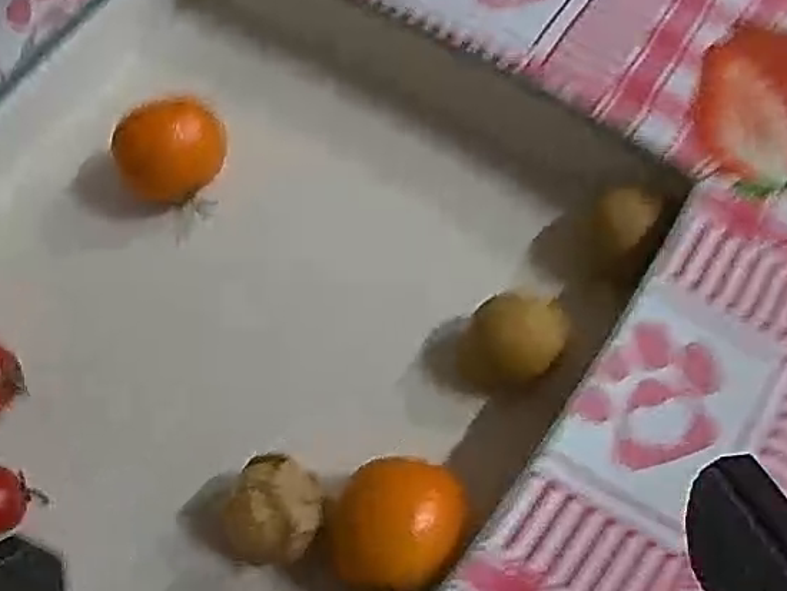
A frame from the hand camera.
Does dragging the tan husked fruit @ 515,336 rightward take it away from the middle of the image? Answer: yes
If the image were mistakenly rotated a full 360 degrees, which side of centre would the tan husked fruit @ 515,336 land on, right or left? Answer: right
